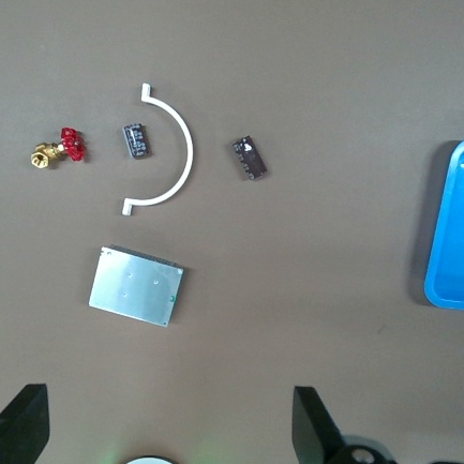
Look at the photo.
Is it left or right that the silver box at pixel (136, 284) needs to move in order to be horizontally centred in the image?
right
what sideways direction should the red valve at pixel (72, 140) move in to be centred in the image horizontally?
right
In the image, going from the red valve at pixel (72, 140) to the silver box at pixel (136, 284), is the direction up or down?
down
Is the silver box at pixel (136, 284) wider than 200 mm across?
no
